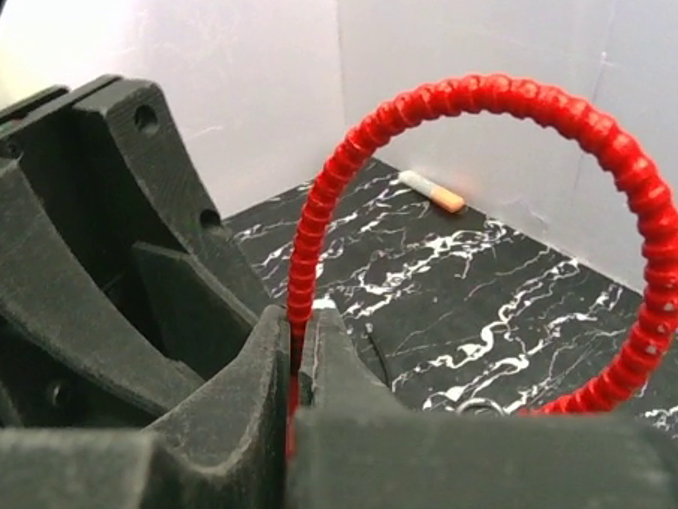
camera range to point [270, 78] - 89.9 centimeters
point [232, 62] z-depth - 84.9 centimeters
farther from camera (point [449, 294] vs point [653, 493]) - point [449, 294]
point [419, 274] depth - 75.9 centimeters
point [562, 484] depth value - 3.2 centimeters
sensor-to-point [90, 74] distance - 73.7 centimeters
